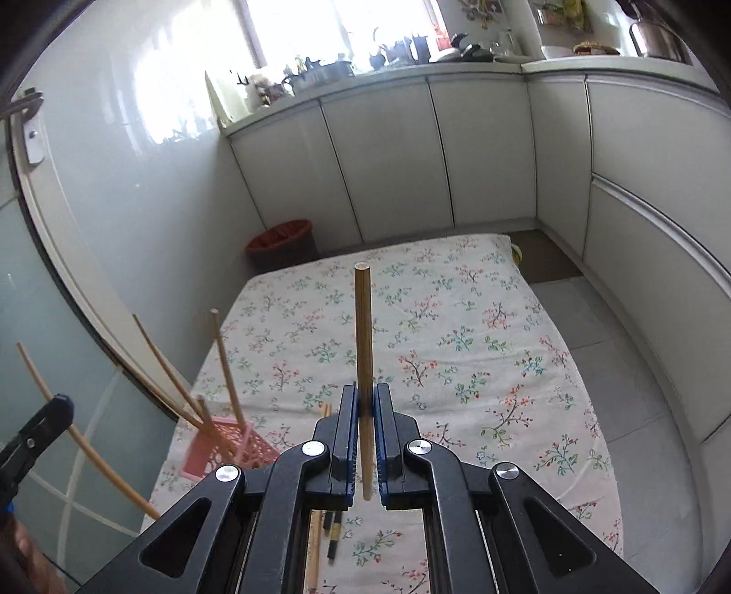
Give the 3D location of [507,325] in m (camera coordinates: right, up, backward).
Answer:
(0.203, -0.006, -0.372)

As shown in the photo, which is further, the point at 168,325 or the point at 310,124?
the point at 310,124

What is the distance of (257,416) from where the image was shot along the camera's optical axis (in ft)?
1.20

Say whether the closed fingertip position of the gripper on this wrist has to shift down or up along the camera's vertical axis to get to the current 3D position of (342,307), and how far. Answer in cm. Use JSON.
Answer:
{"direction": "up", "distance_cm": 6.2}

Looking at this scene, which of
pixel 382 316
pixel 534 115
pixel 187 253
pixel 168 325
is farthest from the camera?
pixel 534 115

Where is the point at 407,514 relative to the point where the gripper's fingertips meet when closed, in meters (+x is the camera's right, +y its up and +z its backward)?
(0.039, -0.154, -0.100)

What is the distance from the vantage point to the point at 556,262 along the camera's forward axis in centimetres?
90.7

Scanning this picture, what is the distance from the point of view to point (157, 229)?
1.803 ft

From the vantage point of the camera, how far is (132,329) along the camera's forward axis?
0.37 meters

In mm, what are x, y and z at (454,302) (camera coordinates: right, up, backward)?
(140, 31, -435)

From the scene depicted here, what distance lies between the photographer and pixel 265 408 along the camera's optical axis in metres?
0.37

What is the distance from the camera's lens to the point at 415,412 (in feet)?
1.05

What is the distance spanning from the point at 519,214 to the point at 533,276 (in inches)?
13.54

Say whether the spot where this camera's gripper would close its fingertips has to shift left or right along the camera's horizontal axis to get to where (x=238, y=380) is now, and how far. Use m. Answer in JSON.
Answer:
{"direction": "left", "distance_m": 0.215}

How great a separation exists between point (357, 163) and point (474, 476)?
1.09 meters

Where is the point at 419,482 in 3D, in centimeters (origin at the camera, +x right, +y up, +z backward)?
(1.4, -4.4, -6.7)

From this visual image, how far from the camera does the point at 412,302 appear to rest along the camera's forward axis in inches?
18.19

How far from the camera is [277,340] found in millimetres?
476

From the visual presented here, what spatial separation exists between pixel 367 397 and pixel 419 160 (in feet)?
3.45

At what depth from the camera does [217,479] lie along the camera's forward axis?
0.198 ft

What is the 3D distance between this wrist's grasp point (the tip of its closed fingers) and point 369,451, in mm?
27

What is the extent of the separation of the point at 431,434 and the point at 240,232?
96.9 cm

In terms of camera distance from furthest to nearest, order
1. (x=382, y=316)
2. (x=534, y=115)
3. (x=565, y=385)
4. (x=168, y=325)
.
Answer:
(x=534, y=115)
(x=168, y=325)
(x=382, y=316)
(x=565, y=385)

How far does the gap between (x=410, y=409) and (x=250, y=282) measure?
526mm

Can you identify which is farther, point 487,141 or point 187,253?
point 487,141

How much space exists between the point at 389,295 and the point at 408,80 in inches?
33.13

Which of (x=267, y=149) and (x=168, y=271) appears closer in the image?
(x=168, y=271)
